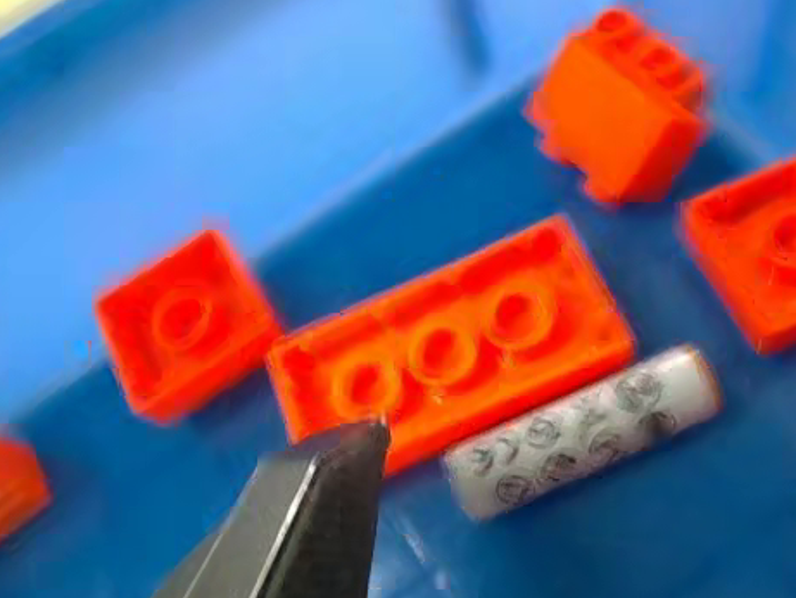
Prompt: To keep the silver battery at pixel (x=577, y=431) in the shot while discarding one half, left or right, which half goes?
Response: left

Prompt: Reading this image like a line of English text, which would you reach first, the silver battery at pixel (x=577, y=431) or the long three-stud brick at pixel (x=454, y=349)?
Response: the long three-stud brick

